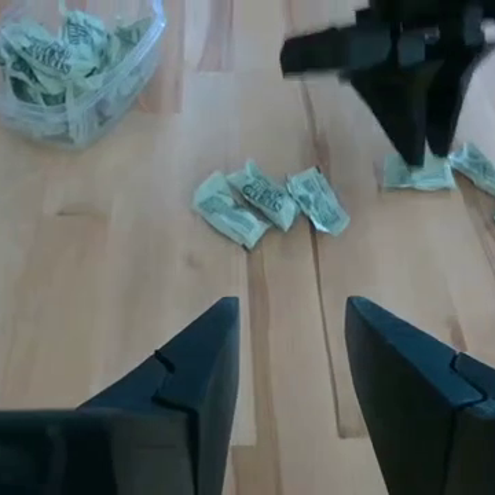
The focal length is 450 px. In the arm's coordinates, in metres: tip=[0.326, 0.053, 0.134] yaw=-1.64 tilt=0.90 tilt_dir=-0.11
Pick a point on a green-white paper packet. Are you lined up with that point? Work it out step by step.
Green-white paper packet: pixel (264, 193)
Where the gripper would land if it went straight down: (265, 425)
Offset right in the image ≈ 0.000 m
Offset up in the image ≈ 0.146 m
Image right, in the arm's axes = (cos(yaw), sin(yaw)) = (cos(-1.64), sin(-1.64)) = (-0.069, -0.998)
Image up, in the arm's axes = (-sin(yaw), cos(yaw)) = (0.998, -0.069)
Move = offset right × image right + offset up × image up = 0.000 × (-0.069, -0.998) + 0.146 × (0.998, -0.069) = (0.146, -0.010) m
Goal = tip + move = (0.326, 0.053) + (0.146, -0.010) = (0.472, 0.043) m
Distance to move = √(0.146² + (-0.010)²) = 0.146 m
Lined up (within 0.02 m)? 0.146 ≥ 0.02, so no
